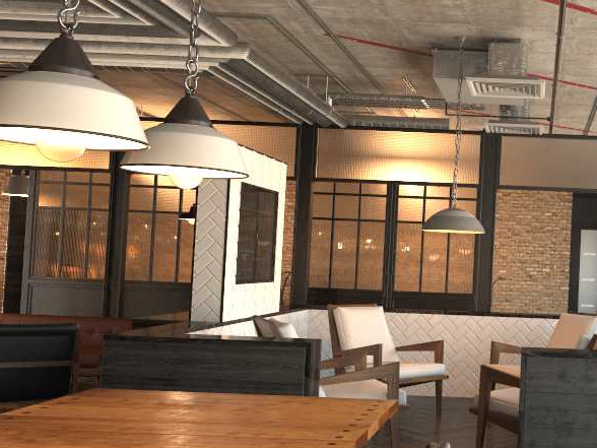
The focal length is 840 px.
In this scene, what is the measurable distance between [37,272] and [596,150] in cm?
678

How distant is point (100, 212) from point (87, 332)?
7.66 feet

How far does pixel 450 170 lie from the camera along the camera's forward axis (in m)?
9.00

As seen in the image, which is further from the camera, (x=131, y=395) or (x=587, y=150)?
(x=587, y=150)

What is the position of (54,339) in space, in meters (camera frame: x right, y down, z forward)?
(-1.61, 0.81, 6.59)

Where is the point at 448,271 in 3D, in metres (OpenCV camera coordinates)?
(1.75, 0.57, 9.98)

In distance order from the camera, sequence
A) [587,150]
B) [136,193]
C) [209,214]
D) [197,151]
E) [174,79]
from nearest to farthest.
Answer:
[197,151], [209,214], [587,150], [174,79], [136,193]

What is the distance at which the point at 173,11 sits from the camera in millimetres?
5568

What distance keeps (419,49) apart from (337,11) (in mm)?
1098

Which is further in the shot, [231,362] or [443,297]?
[443,297]

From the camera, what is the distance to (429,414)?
7.18m

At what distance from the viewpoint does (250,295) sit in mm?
6923

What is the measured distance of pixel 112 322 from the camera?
9133 mm

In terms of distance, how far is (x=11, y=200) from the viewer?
15693 mm

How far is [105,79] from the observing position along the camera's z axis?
9971 mm

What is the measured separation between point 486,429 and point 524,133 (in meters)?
3.53

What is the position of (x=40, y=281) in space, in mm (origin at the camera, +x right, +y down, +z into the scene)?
(-2898, 692, 11285)

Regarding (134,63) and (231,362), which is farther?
(134,63)

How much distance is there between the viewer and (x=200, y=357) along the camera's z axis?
203 inches

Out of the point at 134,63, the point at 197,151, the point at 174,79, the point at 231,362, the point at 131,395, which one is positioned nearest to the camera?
the point at 197,151

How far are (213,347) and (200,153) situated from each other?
2.72 metres

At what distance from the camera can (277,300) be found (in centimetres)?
760

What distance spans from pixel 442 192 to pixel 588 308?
6808mm
